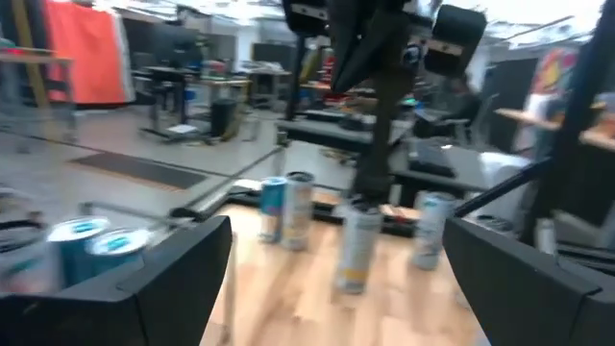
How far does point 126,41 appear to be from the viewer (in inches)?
182.07

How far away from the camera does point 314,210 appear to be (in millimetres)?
796

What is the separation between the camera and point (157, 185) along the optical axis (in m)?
2.81

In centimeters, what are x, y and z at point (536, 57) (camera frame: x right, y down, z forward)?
(198.5, -104.0, 269.9)

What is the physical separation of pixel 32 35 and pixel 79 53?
1.698 feet

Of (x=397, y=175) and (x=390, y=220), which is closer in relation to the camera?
(x=390, y=220)

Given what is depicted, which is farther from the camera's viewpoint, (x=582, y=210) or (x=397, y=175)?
(x=582, y=210)

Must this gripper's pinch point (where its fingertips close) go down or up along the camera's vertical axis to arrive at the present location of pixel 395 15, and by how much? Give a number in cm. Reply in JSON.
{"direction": "up", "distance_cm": 15.1}

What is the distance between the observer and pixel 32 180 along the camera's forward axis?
8.700 ft

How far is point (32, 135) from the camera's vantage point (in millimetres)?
3684

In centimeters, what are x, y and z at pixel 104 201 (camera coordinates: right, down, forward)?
(-162.5, 20.1, 243.6)

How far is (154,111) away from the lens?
13.465ft

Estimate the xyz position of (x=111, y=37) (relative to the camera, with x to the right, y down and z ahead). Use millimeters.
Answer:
(-2890, -2024, 4491)

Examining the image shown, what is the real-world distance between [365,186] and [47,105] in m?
4.64

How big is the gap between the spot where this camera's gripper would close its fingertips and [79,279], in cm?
32.0

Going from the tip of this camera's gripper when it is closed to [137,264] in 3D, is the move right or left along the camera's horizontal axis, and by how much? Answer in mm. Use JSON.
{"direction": "left", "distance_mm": 48}

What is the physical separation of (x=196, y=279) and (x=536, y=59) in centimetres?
346.7

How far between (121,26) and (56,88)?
4.644 feet

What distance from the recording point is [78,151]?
3.42 metres

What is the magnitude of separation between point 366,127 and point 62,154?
3540 millimetres

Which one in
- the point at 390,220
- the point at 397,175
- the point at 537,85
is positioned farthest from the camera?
the point at 537,85

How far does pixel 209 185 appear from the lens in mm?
2906

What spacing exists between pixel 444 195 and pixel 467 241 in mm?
553

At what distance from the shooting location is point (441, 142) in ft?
4.54

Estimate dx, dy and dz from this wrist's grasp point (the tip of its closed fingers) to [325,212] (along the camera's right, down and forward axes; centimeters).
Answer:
(2.8, 7.4, 67.8)

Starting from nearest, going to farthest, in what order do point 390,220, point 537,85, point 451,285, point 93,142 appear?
point 451,285 < point 390,220 < point 537,85 < point 93,142

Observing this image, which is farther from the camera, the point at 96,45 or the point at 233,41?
the point at 233,41
